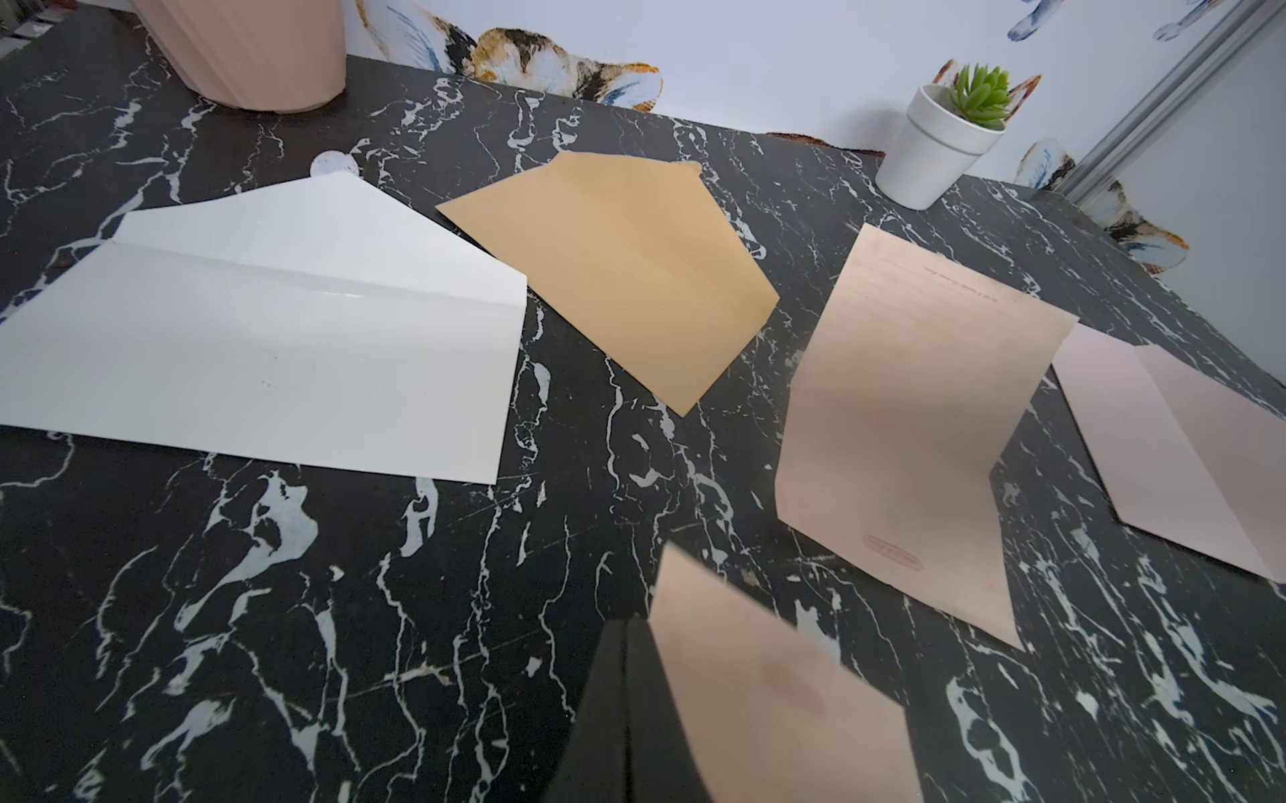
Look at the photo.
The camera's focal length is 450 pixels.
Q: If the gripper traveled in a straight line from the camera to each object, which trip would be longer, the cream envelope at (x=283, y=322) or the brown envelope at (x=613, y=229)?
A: The brown envelope
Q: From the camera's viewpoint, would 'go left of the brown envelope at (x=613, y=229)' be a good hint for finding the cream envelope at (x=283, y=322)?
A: Yes
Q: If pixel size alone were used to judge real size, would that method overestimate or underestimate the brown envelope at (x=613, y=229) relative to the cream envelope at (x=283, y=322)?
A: Underestimate
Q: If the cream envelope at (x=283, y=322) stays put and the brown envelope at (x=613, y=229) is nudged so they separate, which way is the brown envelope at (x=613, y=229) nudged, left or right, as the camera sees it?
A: Right
